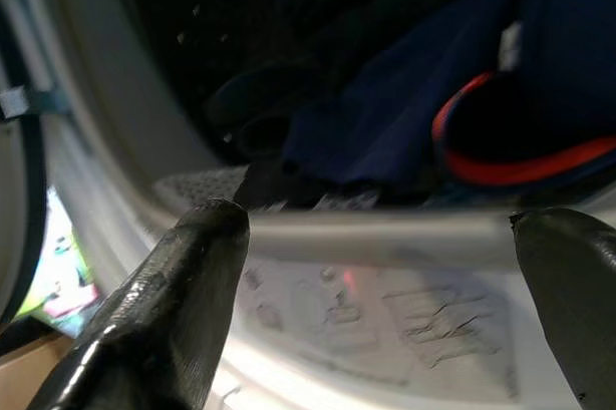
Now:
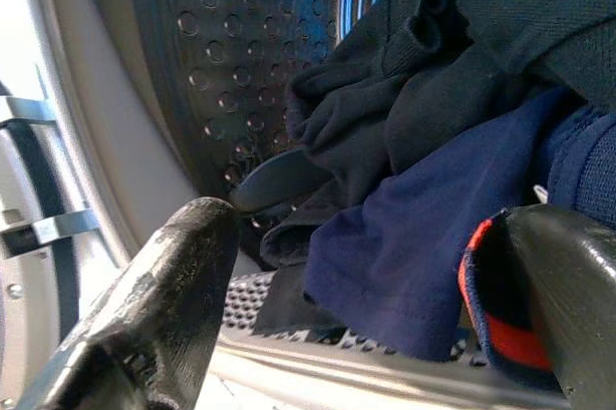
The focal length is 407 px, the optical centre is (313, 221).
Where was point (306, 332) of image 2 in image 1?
[283, 202]
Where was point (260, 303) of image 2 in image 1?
[235, 189]
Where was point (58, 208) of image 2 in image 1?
[26, 82]
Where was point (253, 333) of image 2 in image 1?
hidden
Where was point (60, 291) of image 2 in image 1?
[30, 170]
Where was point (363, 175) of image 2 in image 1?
[344, 59]
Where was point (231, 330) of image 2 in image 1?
hidden
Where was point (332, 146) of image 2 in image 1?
[316, 29]
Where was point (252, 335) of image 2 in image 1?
hidden
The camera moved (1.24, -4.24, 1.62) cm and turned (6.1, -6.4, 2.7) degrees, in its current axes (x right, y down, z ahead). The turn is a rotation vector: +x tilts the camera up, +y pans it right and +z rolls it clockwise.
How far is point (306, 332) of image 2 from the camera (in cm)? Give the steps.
In image 1: (283, 202)
Lens distortion: small
Without the rotation = (283, 202) rotated by (-6.1, 6.4, -2.7) degrees = (329, 246)
Disparity in y = 246 - 332 = -86 px
Pixels from centre = 246 - 221 = 25 px
Depth = (focal length × move down - pixels from centre × move ahead) / disparity = (407 × (-4.24) - 25 × 1.62) / (-86) = (-1725.68 - 40.5) / (-86) = -1766.18 / (-86) = 20.5 cm
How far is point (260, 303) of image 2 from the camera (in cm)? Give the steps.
In image 1: (235, 189)
Lens distortion: small
Without the rotation = (235, 189) rotated by (-6.1, 6.4, -2.7) degrees = (281, 235)
Disparity in y = 235 - 303 = -68 px
Pixels from centre = 235 - 221 = 14 px
Depth = (focal length × move down - pixels from centre × move ahead) / disparity = (407 × (-4.24) - 14 × 1.62) / (-68) = (-1725.68 - 22.68) / (-68) = -1748.36 / (-68) = 25.7 cm
